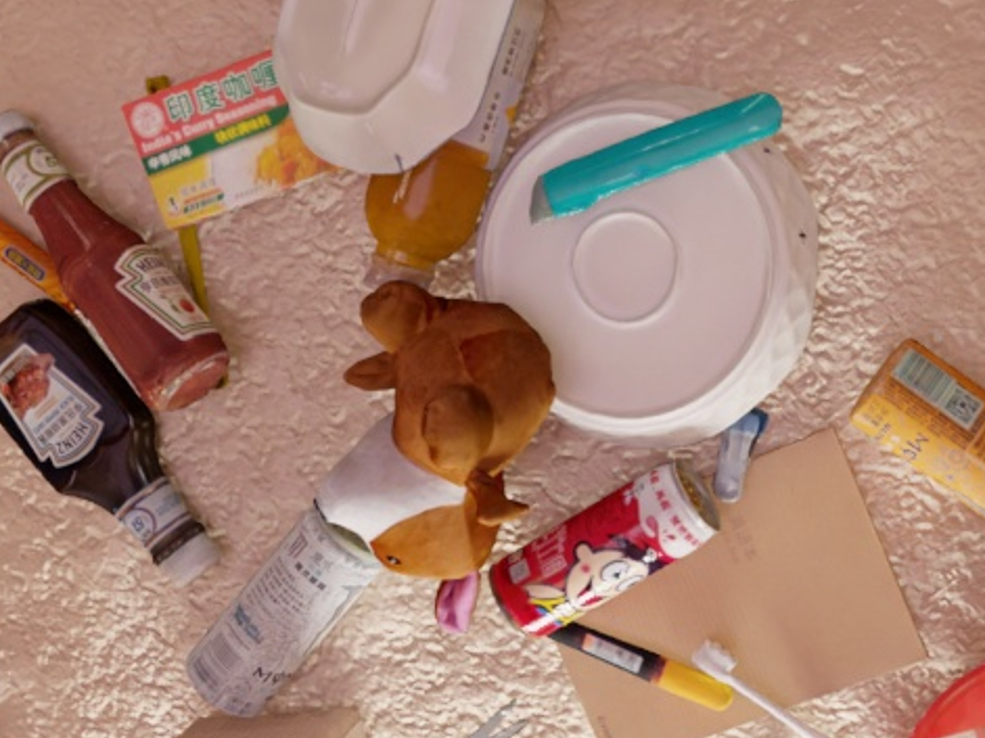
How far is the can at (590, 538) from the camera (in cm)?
112.0
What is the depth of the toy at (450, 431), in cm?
108.1
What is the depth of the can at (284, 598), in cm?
118.2
